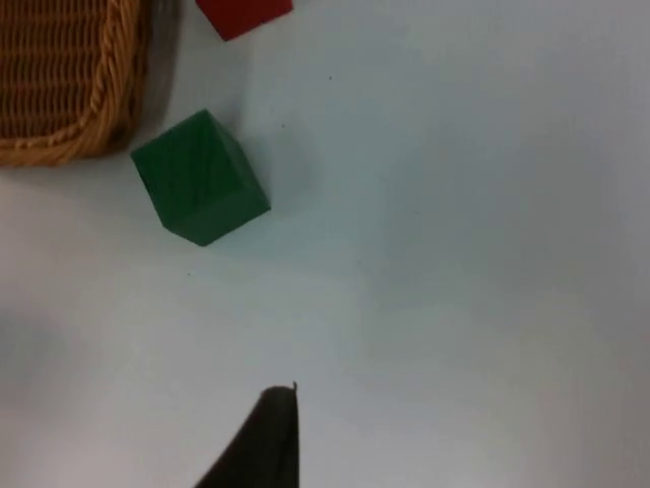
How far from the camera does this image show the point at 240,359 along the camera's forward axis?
0.356m

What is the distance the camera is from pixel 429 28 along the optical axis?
36.8cm

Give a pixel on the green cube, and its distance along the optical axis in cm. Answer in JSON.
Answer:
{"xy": [200, 178], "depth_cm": 32.8}

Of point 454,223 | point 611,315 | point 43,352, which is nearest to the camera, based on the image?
point 611,315

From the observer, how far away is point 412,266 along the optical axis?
0.344m

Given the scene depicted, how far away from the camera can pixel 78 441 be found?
368mm

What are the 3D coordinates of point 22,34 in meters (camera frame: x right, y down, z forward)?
(-0.201, -0.152, 0.417)

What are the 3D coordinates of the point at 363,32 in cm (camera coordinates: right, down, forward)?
(2.4, -13.9, 37.7)

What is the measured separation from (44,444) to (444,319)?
247mm

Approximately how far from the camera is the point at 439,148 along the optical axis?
0.353 metres

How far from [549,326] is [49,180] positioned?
31.9cm

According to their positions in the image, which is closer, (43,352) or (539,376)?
(539,376)

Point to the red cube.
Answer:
(245, 13)

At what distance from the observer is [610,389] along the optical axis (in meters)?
0.311

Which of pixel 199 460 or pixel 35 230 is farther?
pixel 35 230

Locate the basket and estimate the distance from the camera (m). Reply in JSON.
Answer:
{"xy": [61, 147], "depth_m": 0.328}

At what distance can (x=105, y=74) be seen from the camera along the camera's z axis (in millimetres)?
331

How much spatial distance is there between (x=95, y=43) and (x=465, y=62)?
0.235 meters

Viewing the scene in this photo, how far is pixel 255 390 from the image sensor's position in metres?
0.350

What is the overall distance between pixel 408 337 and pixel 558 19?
0.648 ft
